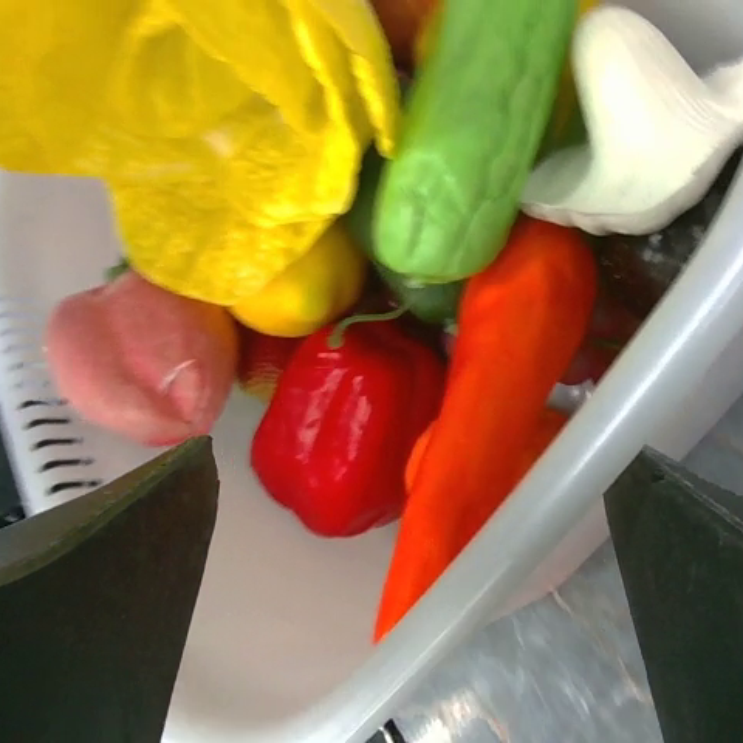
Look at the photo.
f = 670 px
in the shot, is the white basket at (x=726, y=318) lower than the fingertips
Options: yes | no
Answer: no
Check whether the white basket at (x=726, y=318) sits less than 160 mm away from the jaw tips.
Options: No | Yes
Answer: Yes
